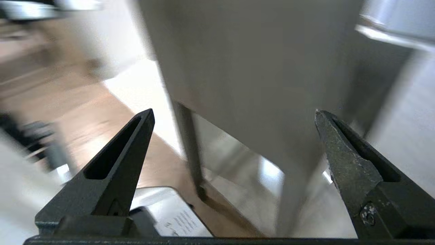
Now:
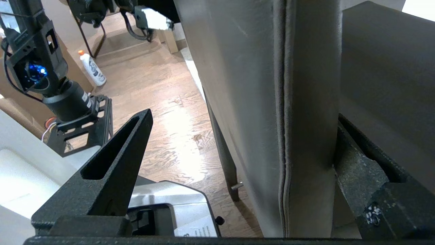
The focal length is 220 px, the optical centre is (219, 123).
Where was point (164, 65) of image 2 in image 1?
[79, 89]
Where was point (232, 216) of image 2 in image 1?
[195, 205]
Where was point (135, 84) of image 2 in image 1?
[49, 114]
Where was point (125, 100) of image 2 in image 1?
hidden
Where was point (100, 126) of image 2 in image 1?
[54, 150]
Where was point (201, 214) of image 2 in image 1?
[173, 205]
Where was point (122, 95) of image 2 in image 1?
hidden
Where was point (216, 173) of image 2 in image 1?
[169, 174]
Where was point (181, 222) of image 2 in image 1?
[157, 219]
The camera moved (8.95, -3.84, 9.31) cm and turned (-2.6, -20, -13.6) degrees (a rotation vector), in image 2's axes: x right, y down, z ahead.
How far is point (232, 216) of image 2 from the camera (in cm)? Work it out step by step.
Match in image 1: (195, 205)
Lens distortion: small
Without the rotation = (195, 205) rotated by (2.6, 20, 13.6) degrees = (254, 196)
Parallax in x = 254 - 232 = 22 px
Pixels from centre = 254 - 219 = 35 px
Depth = (focal length * move right - pixels from centre * move ahead) / parallax = (220 * 8.95 - 35 * 9.31) / 22 = (1969 - 325.85) / 22 = 1643.15 / 22 = 74.7 cm
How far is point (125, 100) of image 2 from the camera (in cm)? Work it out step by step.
Match in image 1: hidden, so can't triangulate
Depth by eye: about 141.8 cm
